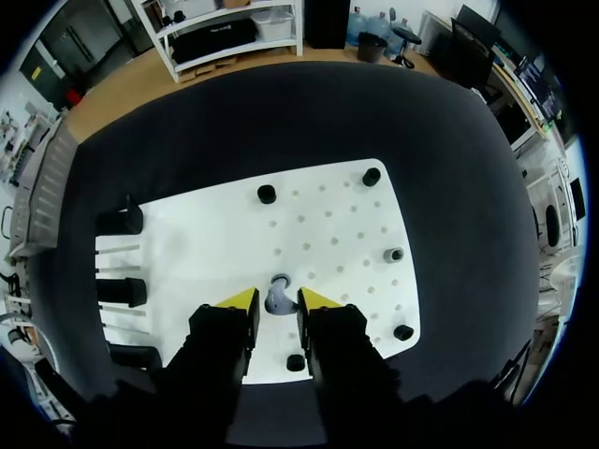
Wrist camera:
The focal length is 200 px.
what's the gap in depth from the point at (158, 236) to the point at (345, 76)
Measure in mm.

Estimated 51 mm.

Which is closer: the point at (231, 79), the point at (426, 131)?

Pretty sure it's the point at (426, 131).

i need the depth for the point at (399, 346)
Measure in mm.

About 110 mm.

